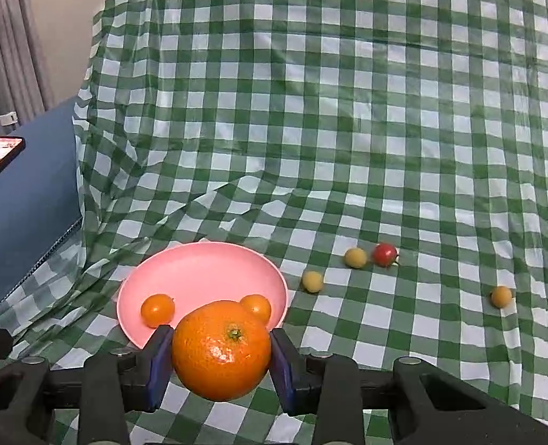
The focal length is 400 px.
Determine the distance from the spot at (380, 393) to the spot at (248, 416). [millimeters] 292 mm
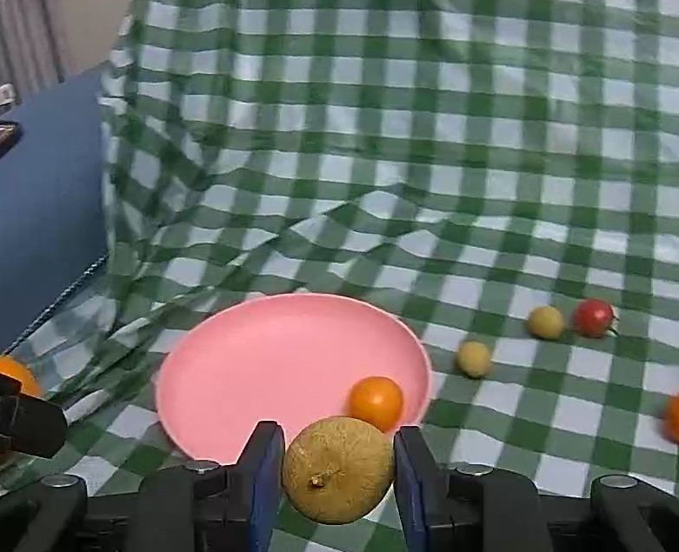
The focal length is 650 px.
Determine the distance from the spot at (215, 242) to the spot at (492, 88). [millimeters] 338 mm
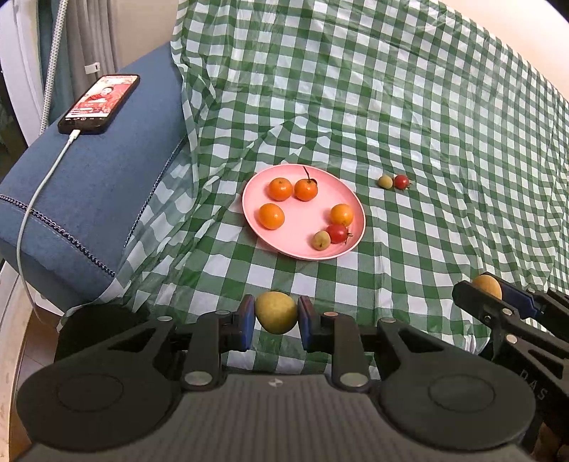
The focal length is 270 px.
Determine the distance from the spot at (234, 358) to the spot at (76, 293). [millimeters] 196 mm
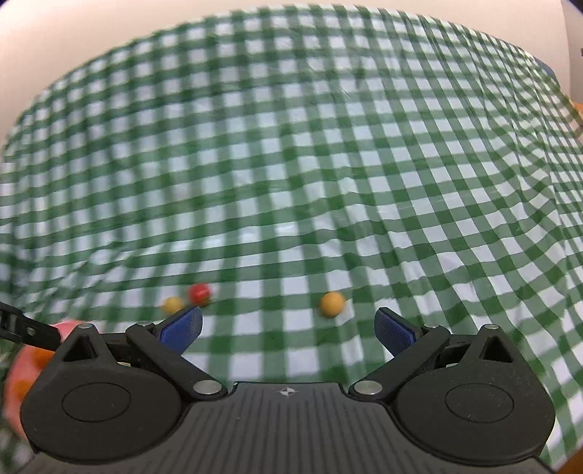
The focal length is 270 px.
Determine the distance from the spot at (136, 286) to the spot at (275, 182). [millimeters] 293 mm
